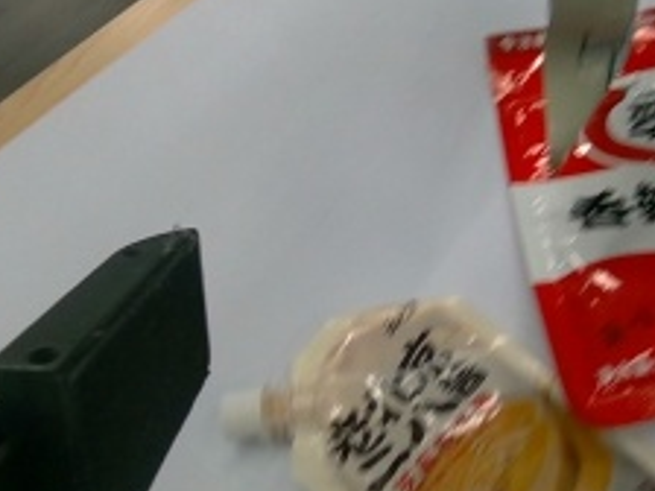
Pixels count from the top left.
Next: the point at x=261, y=366 or the point at x=19, y=442, which is closer to the camera?
Measured from the camera, the closer of the point at x=261, y=366 and the point at x=19, y=442 is the point at x=19, y=442.

From this vantage point, how far off is the point at x=443, y=48?
The estimated depth of the point at x=443, y=48 from the camera is 35.7 cm.

Estimate depth: the point at x=109, y=369.
The point at x=109, y=369 sits 7.3 cm from the camera.

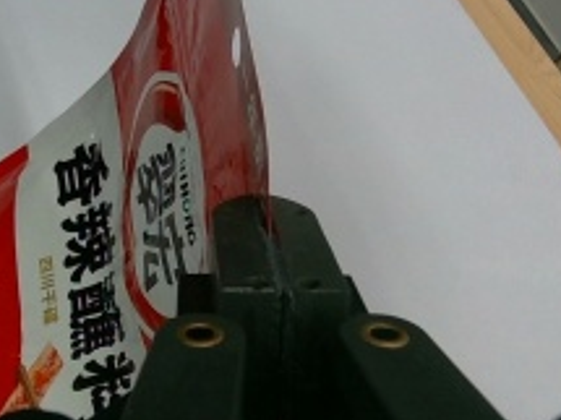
Next: the point at x=170, y=379 or the point at x=470, y=1, which is closer to the camera?
Measured from the camera, the closer of the point at x=170, y=379 and the point at x=470, y=1 is the point at x=170, y=379.

From this vantage point, how far off is the point at x=131, y=267?
The estimated depth of the point at x=131, y=267 from the camera is 17.9 cm.

Estimate depth: the point at x=178, y=196.
The point at x=178, y=196 sits 15.3 cm from the camera.

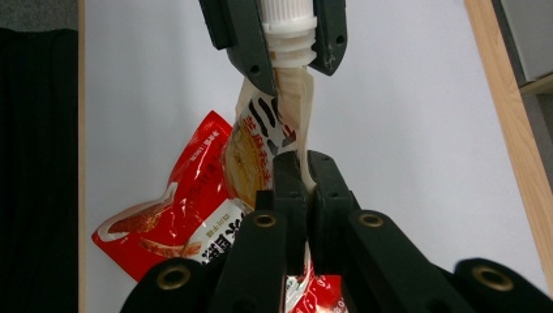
Next: the point at x=324, y=172 or the point at x=325, y=107, which is closer to the camera?
Measured from the camera, the closer of the point at x=324, y=172 and the point at x=325, y=107 is the point at x=324, y=172.

From this vantage point, how far off is the point at x=180, y=67?
The estimated depth of the point at x=180, y=67 from the camera is 28.9 cm.

Estimate depth: the point at x=167, y=73.
The point at x=167, y=73 sits 28.4 cm from the camera.

